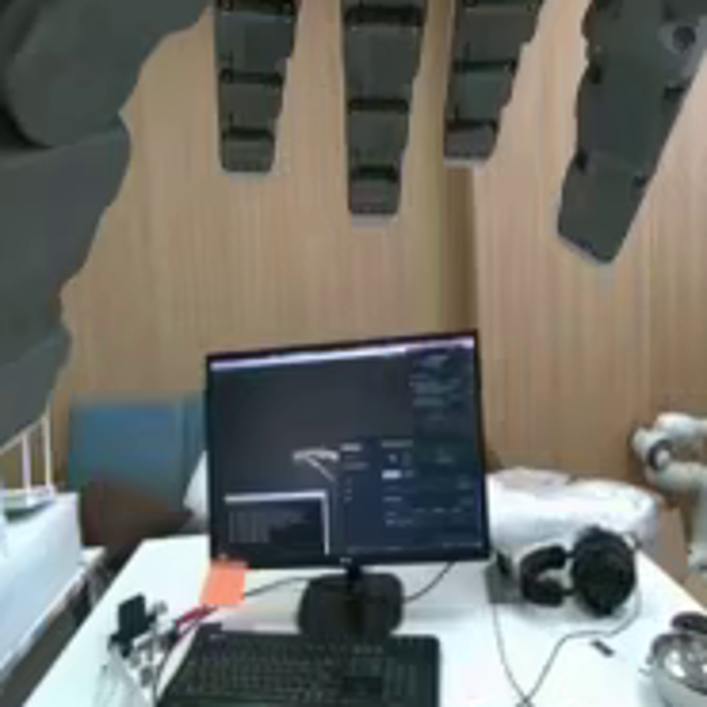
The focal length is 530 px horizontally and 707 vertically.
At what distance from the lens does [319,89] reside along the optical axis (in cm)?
261.7

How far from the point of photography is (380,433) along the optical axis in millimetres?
1010

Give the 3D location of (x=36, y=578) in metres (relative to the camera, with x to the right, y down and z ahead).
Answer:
(-0.656, 0.351, 1.093)

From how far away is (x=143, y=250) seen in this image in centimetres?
263.6

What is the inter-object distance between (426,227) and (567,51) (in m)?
0.911

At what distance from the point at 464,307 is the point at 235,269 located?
1.179 meters

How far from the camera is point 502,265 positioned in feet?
8.125

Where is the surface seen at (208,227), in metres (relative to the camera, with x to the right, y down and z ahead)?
(-0.735, -0.482, 2.638)

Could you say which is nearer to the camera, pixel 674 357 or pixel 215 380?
pixel 215 380

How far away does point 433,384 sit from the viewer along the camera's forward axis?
1002 mm

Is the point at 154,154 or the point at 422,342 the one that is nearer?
the point at 422,342

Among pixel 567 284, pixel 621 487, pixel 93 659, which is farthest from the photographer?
pixel 567 284

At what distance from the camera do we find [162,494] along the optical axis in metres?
2.325

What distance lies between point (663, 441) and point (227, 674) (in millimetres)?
2174

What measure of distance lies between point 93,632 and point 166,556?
0.264 meters

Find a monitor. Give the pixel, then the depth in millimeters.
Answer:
[349, 464], 1014 millimeters

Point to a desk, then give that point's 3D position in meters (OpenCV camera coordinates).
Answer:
(552,666), at (0.322, 0.383, 0.856)

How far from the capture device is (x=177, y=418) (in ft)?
7.901

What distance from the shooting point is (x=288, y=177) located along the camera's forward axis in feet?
8.652
